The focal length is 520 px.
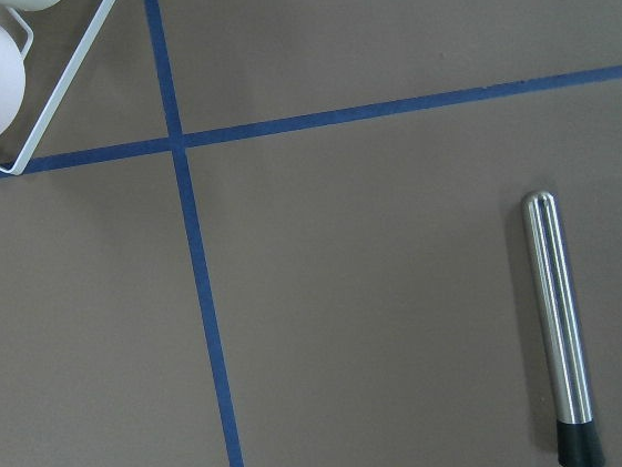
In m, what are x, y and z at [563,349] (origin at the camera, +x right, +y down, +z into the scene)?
(0.193, 0.089, 0.397)

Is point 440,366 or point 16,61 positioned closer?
point 16,61

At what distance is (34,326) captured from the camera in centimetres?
35.8

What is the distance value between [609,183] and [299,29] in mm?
267

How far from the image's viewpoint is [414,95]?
390 mm

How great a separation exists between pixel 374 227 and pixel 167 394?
0.19m

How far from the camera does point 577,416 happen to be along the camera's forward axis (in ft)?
1.30

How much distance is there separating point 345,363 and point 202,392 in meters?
0.11

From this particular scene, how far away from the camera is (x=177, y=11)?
369 millimetres

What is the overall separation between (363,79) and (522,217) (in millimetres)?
162

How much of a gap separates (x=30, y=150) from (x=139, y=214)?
0.09 m

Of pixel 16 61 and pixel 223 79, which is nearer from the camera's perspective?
pixel 16 61

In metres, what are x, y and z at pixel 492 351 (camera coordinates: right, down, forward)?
(0.140, 0.091, 0.398)

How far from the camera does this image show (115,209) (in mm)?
365

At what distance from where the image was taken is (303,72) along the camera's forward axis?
1.246 ft

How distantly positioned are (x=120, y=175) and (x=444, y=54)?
0.26m

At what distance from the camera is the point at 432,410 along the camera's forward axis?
15.49 inches

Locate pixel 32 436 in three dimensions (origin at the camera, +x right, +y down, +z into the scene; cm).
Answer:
(-19.7, 14.4, 35.9)

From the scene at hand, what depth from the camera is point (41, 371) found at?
1.178ft

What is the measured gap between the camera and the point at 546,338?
0.40 meters

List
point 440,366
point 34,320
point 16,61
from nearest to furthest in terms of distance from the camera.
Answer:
point 16,61 → point 34,320 → point 440,366

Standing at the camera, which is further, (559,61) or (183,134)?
(559,61)

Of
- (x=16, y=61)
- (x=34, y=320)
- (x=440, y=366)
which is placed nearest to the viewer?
(x=16, y=61)
